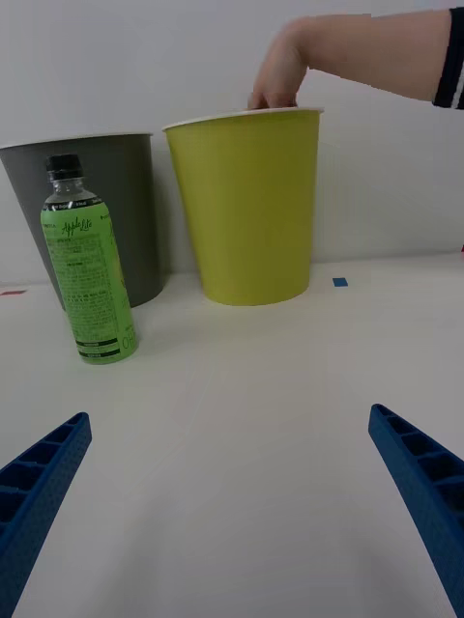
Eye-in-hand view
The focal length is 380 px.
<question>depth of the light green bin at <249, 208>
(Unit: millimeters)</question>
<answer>About 450 millimeters.</answer>
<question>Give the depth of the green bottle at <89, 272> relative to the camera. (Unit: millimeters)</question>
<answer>About 359 millimeters.</answer>
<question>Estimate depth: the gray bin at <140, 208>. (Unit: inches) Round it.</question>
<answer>About 20 inches.</answer>
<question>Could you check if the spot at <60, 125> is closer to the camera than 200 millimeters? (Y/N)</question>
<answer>N.</answer>
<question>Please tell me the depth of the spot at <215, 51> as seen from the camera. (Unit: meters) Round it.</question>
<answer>About 0.52 meters.</answer>
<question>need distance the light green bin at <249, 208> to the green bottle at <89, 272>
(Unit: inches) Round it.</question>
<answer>About 8 inches.</answer>
